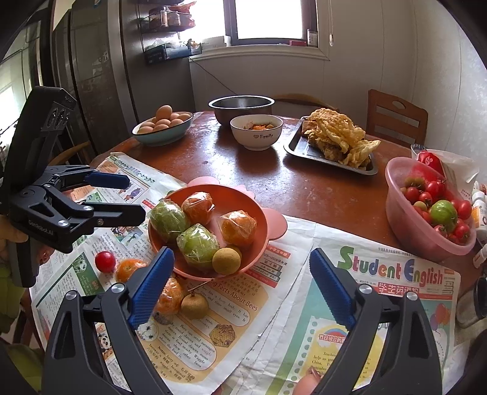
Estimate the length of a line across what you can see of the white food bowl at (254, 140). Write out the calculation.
Actual size ≈ 9.9 cm
Edges: (232, 132), (281, 132)
Size in the image = 281 - 232 = 49 px
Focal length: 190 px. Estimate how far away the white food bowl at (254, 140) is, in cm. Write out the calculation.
Depth = focal length * actual size / size in the image = 190 * 9.9 / 49 = 38.4 cm
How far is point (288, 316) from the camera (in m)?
0.153
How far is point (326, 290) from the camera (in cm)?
8.6
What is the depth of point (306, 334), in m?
0.136
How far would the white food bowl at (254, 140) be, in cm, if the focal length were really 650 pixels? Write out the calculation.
Depth = focal length * actual size / size in the image = 650 * 9.9 / 49 = 131.3 cm
